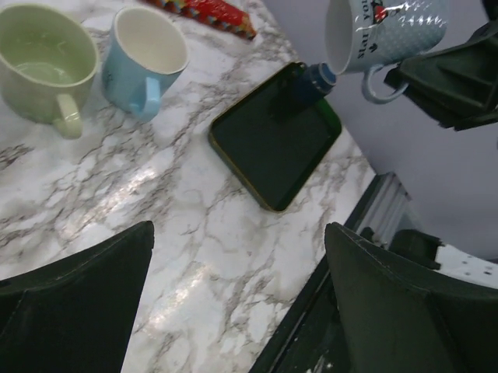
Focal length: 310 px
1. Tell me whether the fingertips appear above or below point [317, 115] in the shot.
below
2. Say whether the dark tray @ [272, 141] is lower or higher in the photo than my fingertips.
higher
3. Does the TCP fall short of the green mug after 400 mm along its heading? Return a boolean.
false
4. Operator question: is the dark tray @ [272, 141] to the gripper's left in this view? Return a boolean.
false
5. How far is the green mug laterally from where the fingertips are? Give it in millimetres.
left 218 mm
